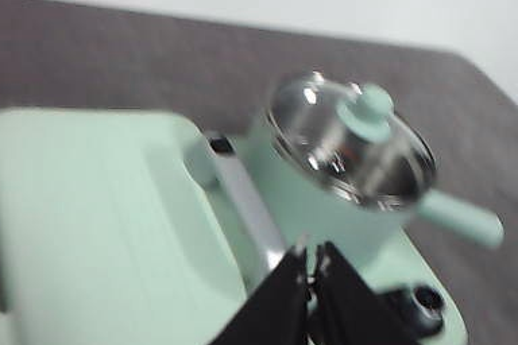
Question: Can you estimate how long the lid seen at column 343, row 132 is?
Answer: 14.8 cm

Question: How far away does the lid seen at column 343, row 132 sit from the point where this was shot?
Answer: 49.1 cm

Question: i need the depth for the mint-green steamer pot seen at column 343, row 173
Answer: 48.7 cm

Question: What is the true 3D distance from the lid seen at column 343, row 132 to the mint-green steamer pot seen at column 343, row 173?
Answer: 3.2 cm

